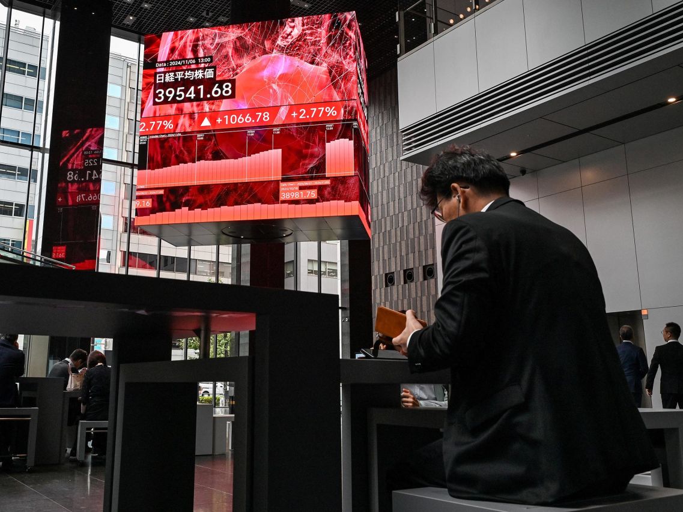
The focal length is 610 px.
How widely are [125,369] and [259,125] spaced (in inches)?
268

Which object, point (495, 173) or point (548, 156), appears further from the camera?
point (548, 156)

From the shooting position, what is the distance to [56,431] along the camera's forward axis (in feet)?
20.3

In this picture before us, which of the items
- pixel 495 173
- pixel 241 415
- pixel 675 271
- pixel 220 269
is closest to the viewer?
pixel 241 415

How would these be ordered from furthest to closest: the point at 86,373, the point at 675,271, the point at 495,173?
1. the point at 675,271
2. the point at 86,373
3. the point at 495,173

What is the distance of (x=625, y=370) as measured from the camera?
21.8 ft

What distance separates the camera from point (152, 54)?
28.3ft

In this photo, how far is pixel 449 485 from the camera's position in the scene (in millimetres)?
1162

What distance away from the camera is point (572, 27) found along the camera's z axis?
694 centimetres

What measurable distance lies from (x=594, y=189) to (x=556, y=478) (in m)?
8.40

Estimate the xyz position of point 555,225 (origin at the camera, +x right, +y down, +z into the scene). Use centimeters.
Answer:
(45, -6, 130)

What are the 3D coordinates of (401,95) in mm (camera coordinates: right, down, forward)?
(917, -2456, 9423)

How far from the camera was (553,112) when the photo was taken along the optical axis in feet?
24.4

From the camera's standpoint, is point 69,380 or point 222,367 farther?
point 69,380

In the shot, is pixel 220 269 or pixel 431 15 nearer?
pixel 431 15

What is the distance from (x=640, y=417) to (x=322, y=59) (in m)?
7.77

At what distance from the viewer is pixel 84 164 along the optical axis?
11348 mm

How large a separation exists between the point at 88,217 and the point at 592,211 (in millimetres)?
8365

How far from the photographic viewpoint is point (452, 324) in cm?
114

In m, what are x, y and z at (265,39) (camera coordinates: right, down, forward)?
(-1.05, -3.00, 8.48)

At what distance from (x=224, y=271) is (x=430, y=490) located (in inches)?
527

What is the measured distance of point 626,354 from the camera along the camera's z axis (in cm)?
656

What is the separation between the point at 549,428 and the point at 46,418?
6260 mm
